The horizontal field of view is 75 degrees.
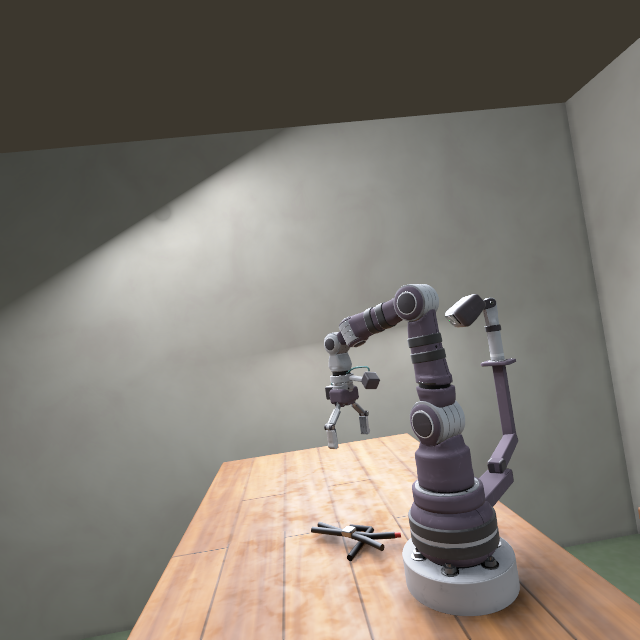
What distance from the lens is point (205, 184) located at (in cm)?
200.9

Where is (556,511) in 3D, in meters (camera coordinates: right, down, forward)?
(1.176, 0.952, 2.051)

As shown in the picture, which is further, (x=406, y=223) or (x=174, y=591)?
(x=406, y=223)

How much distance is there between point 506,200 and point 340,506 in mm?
1802

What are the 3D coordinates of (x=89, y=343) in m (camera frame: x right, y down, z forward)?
(-1.073, 0.109, 1.922)

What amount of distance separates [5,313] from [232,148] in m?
1.309

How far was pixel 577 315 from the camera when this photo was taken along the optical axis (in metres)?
2.121

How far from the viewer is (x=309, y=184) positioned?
2.050m

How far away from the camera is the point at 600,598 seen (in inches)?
22.39

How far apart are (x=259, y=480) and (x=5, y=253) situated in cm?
163.6

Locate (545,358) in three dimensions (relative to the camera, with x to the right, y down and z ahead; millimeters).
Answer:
(1144, 195, 2094)

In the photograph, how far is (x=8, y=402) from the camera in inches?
73.95

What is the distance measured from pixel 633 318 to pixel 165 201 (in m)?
2.287

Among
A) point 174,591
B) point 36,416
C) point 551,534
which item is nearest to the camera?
point 174,591

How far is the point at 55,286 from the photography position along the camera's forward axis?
192.5 cm

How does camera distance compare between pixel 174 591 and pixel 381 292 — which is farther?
pixel 381 292

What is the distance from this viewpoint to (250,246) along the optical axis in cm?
200.8

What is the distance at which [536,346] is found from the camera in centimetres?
209.4

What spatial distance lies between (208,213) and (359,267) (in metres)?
0.781

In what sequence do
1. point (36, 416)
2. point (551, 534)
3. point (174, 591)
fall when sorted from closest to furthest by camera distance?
1. point (174, 591)
2. point (36, 416)
3. point (551, 534)

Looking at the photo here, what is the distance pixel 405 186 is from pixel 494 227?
0.504m

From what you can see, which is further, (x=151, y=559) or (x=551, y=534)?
(x=551, y=534)

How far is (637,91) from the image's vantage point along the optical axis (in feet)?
5.795
